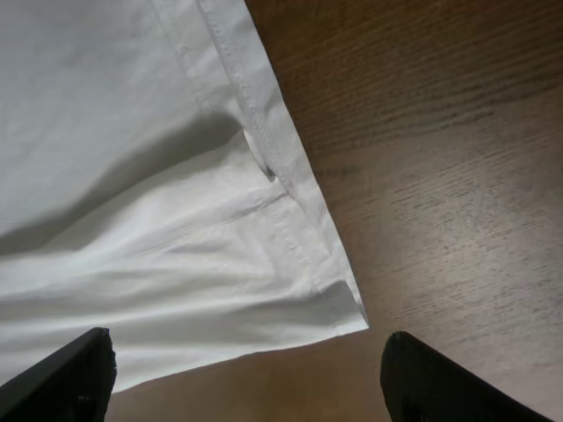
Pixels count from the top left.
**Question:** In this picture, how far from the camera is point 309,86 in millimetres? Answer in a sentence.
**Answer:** It's 203 mm away.

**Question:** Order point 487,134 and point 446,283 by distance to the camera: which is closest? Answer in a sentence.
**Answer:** The closer one is point 487,134.

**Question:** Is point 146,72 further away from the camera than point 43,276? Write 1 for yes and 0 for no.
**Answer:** 0

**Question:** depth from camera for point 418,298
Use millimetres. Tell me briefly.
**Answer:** Roughly 263 mm.

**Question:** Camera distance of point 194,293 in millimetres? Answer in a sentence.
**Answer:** I'd say 253 mm.

